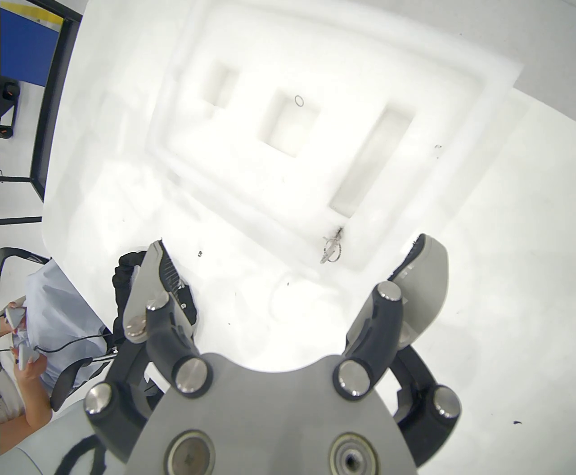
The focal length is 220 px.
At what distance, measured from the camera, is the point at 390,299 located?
7.7 centimetres

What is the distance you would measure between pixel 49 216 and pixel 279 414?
0.688 metres

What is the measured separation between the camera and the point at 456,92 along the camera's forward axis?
0.478 ft

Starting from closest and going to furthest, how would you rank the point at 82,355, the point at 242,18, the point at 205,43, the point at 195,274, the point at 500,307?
the point at 500,307
the point at 242,18
the point at 205,43
the point at 195,274
the point at 82,355

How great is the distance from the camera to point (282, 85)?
0.663 feet

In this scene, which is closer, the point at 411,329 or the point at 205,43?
the point at 411,329

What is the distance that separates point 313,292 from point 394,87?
210mm

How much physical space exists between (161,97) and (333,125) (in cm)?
21.6

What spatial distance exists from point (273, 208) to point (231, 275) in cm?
12.4

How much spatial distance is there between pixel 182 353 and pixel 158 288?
0.113ft

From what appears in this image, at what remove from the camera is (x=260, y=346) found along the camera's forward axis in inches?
11.13

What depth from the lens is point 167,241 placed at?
324 mm

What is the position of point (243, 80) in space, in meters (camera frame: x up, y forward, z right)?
(0.153, 0.217, -0.040)

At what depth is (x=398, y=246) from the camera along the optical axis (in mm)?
179

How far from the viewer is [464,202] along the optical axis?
0.180 meters

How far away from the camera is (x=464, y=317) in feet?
0.622

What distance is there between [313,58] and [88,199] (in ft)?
1.509

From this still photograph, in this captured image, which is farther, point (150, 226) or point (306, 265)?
point (150, 226)

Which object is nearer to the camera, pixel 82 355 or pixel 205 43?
pixel 205 43

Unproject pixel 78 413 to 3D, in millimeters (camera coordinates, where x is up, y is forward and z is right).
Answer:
(-375, 383, -414)

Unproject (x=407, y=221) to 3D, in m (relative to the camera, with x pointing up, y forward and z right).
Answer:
(0.005, 0.173, 0.103)

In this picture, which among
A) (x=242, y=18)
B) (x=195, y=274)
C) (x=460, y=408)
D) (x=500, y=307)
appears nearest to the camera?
(x=460, y=408)

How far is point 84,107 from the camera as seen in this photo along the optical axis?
1.213 feet
